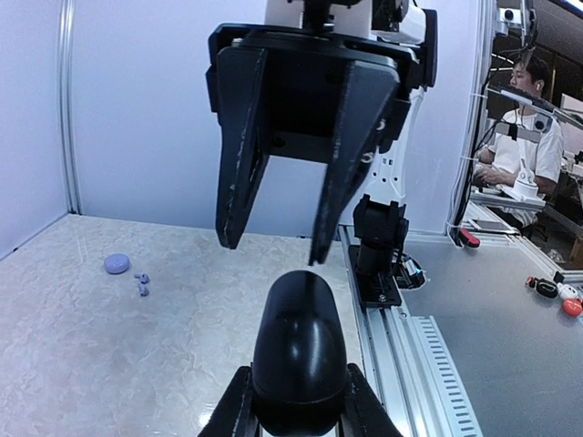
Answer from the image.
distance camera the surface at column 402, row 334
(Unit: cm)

Its depth is about 42.8 centimeters.

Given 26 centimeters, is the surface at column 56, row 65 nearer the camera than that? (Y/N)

N

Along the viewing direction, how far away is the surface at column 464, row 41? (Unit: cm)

It's 59.0 centimeters away.

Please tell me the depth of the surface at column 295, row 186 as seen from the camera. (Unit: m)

The depth is 0.731 meters.

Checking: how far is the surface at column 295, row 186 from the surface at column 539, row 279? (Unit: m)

About 0.617 meters apart.

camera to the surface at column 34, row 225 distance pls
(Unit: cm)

It's 61.9 centimeters away.

